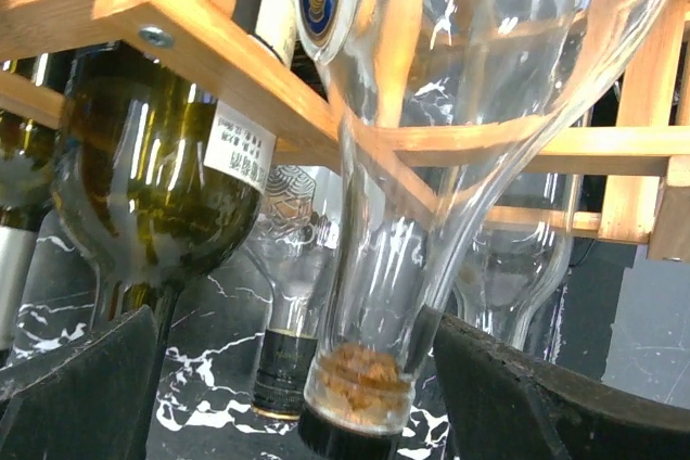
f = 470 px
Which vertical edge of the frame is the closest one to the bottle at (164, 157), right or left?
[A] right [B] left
B
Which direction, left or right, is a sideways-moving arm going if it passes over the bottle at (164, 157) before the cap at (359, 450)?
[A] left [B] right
B
